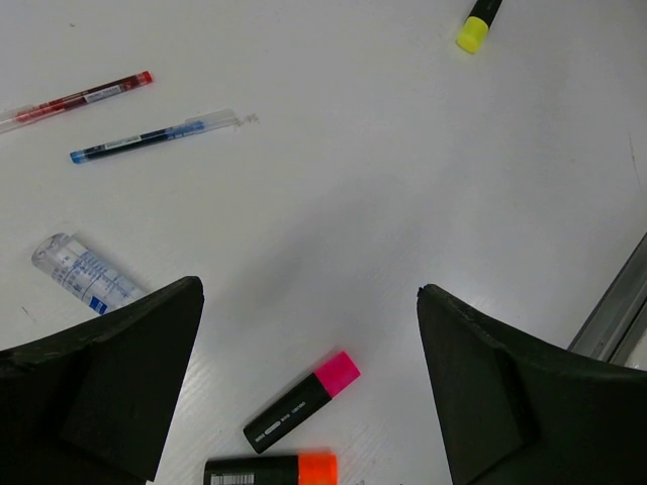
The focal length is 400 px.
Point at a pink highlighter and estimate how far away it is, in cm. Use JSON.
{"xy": [315, 391], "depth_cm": 32.7}
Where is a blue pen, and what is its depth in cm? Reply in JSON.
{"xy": [223, 118], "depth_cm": 36.7}
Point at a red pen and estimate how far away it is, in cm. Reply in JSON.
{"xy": [25, 115], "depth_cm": 33.0}
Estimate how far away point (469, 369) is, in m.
0.096
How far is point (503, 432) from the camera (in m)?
0.077
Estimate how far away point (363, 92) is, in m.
0.403
